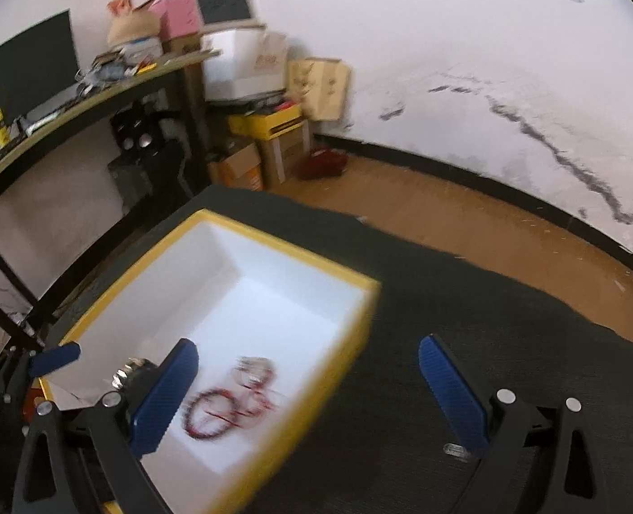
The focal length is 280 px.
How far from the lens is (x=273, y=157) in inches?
49.93

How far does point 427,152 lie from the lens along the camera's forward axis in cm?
135.9

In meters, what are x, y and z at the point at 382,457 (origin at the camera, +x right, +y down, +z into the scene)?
(0.068, 0.202, 0.219)

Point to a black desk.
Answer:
[91,112]

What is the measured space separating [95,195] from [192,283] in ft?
3.570

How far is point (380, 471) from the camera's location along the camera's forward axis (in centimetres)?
20.8

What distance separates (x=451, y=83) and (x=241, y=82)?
3.281 feet

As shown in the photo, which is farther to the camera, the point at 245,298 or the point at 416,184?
the point at 416,184

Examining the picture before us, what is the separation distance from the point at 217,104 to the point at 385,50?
0.876 metres

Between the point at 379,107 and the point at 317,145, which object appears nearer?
the point at 379,107

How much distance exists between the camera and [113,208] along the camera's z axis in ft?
3.523

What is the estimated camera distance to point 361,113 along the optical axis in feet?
4.620

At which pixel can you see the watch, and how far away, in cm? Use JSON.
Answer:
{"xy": [133, 371], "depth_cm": 24.5}

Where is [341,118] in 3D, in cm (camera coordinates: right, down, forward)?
(15.2, -82.7, 149.6)

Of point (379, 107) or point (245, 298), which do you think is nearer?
point (245, 298)

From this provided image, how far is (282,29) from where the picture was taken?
1201 mm

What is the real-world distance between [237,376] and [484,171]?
4.926 feet

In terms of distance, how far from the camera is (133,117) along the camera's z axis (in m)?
0.762

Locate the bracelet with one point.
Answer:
[210,412]

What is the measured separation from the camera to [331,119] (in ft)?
4.572
